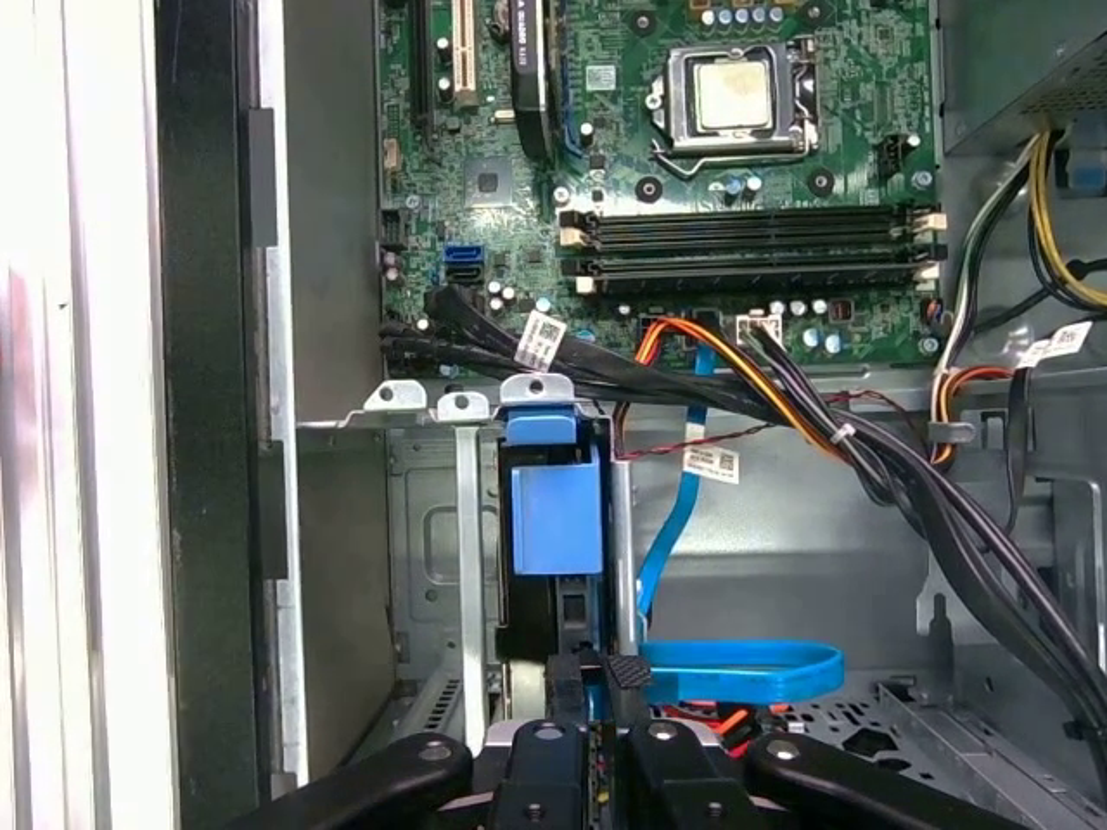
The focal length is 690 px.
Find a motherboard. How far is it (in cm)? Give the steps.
Pixel: (609, 165)
Edges: (383, 182), (934, 182)
Span in the image = 934 - 383 = 551 px
Actual span ≈ 24.4 cm
Distance from the camera = focal length · actual span / span in the image = 690 · 24.4 / 551 = 30.6 cm
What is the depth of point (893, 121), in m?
0.30
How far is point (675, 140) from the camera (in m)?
0.30
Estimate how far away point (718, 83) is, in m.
0.30
